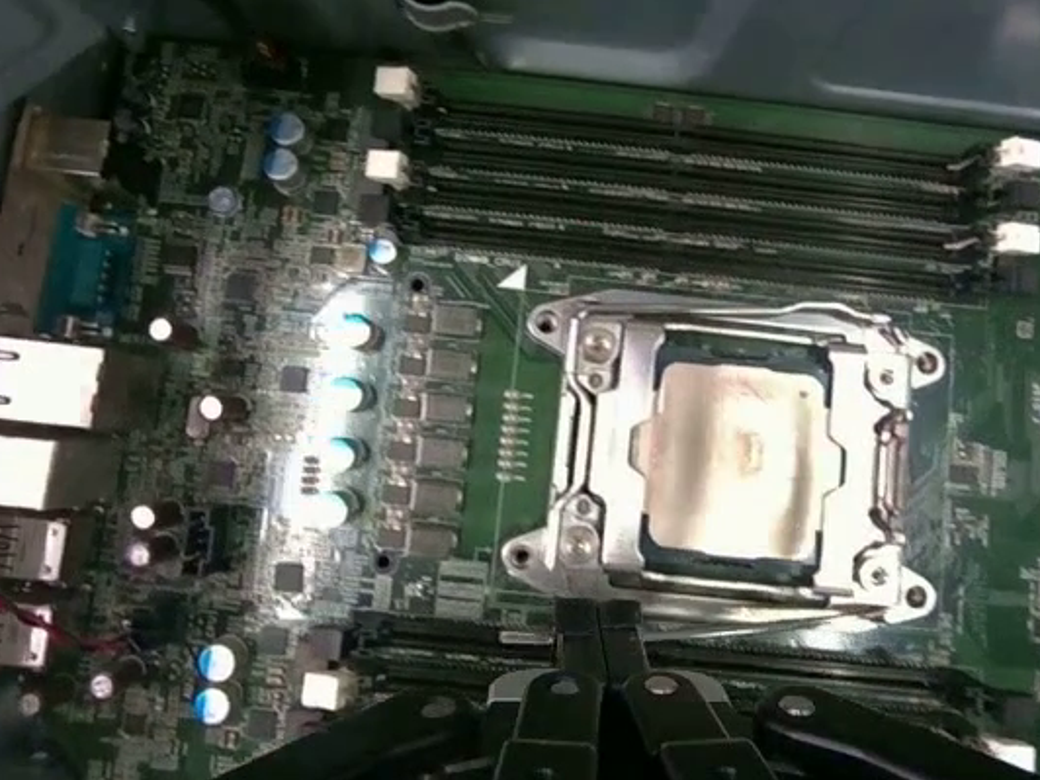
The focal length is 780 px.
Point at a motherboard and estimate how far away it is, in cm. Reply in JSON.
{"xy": [452, 350], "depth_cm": 18.5}
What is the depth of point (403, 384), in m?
0.18
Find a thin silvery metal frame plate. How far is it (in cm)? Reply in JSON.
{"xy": [608, 335], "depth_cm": 18.3}
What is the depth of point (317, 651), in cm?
16.1
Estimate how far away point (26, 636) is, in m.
0.16
